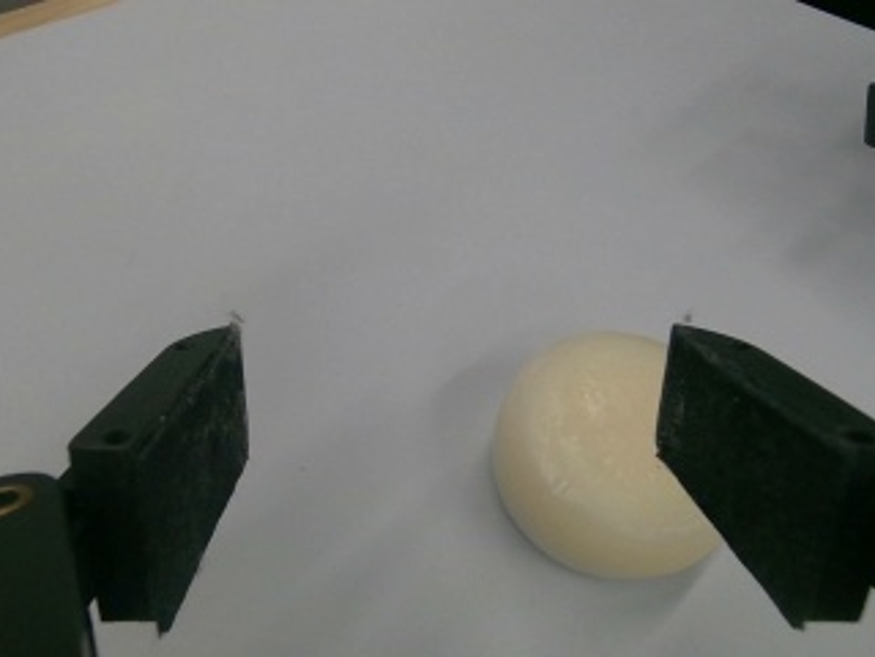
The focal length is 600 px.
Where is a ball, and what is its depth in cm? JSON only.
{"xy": [594, 455], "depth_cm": 14.9}
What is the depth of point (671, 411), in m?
0.094
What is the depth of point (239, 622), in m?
0.156
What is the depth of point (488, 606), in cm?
15.9
